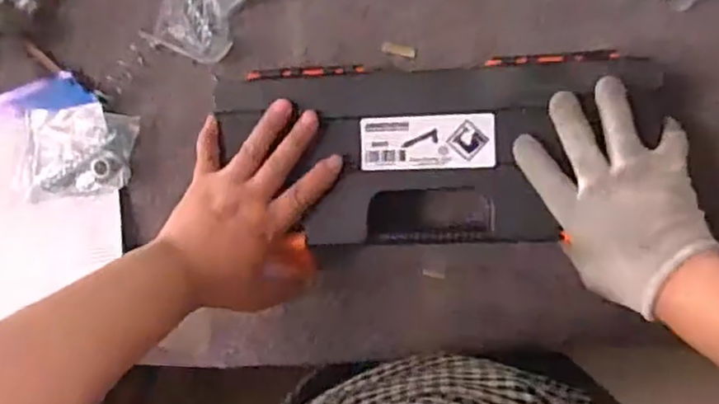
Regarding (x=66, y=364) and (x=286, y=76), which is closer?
(x=66, y=364)

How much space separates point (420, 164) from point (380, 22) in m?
0.140

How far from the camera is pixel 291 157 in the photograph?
0.503m

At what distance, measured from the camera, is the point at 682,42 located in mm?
522

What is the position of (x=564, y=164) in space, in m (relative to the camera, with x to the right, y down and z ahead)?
(0.148, -0.027, 0.475)

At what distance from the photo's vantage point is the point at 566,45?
0.524 meters

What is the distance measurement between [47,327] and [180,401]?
41.0cm

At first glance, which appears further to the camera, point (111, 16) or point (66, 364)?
point (111, 16)

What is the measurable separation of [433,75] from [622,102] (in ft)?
0.454

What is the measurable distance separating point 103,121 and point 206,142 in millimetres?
128

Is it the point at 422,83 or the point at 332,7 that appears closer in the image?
the point at 422,83

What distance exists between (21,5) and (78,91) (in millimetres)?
92

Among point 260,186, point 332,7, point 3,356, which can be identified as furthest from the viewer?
point 332,7

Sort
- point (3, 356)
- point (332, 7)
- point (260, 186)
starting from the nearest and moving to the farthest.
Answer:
point (3, 356)
point (260, 186)
point (332, 7)

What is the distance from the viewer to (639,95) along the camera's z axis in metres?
0.467

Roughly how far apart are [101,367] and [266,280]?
13.8cm

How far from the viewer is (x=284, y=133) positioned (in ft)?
1.650

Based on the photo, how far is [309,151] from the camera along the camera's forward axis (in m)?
0.508

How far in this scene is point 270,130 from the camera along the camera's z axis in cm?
50.2

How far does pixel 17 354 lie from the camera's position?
1.244ft

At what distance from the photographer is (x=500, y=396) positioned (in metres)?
0.403

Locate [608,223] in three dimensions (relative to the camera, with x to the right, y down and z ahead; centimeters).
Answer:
(17.1, 1.4, 45.1)

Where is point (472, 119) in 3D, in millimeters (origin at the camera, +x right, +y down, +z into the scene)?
(85, -62, 497)
